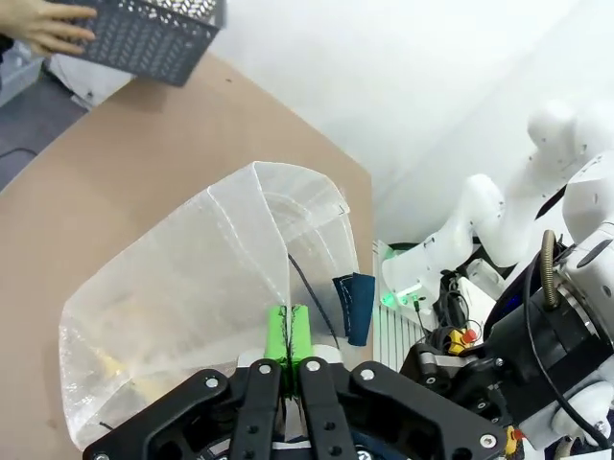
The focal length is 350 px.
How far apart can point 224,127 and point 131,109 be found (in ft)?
0.608

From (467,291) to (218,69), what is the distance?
118.8 cm

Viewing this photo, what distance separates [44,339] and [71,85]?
68.78 inches

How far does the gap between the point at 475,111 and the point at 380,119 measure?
44.8 cm

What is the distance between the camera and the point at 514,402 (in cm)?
15.4

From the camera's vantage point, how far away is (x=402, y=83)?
4.408 ft

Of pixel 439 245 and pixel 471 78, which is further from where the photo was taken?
pixel 471 78

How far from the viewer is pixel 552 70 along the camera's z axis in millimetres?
1146

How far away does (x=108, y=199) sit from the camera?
39.6 cm

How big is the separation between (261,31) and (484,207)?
3.478ft

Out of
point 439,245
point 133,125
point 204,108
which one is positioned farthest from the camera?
point 439,245

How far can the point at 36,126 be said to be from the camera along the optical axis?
3.969ft

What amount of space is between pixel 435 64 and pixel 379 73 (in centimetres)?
24.0

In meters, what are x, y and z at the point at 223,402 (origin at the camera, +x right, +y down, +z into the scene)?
(-0.026, 0.051, 0.096)

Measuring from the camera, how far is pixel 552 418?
13.1 centimetres

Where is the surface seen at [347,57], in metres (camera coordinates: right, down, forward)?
(0.165, -0.718, 1.285)

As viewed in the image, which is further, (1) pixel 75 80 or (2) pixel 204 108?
(1) pixel 75 80

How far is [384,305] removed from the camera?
3.010ft

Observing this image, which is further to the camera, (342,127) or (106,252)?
(342,127)

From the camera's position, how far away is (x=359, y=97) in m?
1.425

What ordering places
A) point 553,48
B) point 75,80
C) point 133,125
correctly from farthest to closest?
point 75,80 > point 553,48 > point 133,125

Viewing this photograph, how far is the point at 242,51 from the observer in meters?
1.282

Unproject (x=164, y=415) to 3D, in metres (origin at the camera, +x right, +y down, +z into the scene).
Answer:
(-0.040, 0.051, 0.082)
